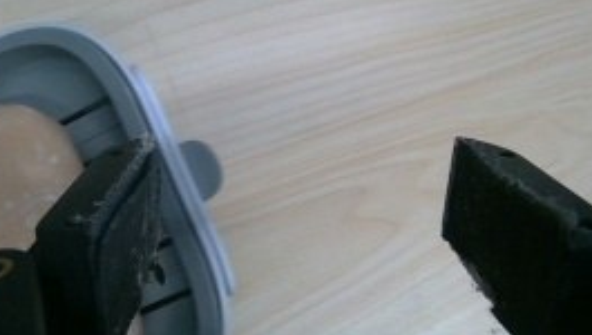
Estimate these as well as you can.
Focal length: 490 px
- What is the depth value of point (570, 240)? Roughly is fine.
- Estimated at 70 mm.
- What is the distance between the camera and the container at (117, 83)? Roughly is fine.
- That's 138 mm.
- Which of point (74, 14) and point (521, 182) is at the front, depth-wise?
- It's point (521, 182).
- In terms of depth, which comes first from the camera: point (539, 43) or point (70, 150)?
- It looks like point (70, 150) is nearer.
